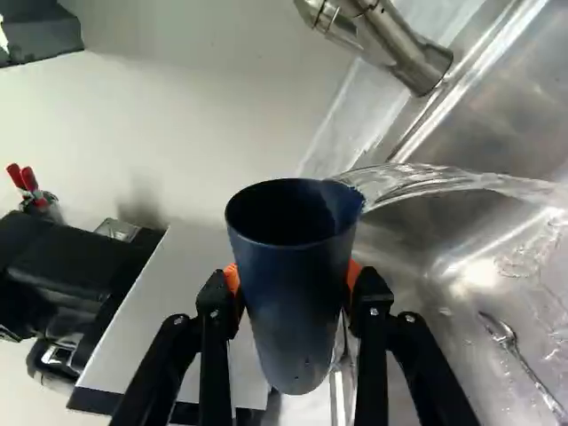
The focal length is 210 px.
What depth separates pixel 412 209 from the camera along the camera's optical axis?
332mm

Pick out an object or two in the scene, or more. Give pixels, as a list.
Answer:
- dark blue cup (295, 337)
- utensil (524, 359)

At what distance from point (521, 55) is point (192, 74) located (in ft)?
1.458

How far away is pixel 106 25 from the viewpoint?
32.6cm

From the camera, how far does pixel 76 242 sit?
0.435 meters

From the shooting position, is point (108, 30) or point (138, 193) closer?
point (108, 30)

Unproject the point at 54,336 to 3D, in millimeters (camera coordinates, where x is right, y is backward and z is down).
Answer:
(-541, -463, 265)

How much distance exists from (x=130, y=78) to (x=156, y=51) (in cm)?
7.8

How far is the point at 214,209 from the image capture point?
58.2 centimetres

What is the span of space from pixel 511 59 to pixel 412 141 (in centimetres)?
11.6

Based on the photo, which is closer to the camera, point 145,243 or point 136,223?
point 145,243

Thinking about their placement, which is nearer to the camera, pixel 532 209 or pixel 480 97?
pixel 480 97

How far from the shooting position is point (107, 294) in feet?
1.322

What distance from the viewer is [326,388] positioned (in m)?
0.283

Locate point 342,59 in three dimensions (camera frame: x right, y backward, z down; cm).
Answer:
(8.1, -33.6, -25.7)

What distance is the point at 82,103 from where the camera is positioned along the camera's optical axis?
41.4 centimetres

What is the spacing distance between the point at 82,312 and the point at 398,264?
68.2cm

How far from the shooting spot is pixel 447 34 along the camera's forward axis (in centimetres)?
27.4
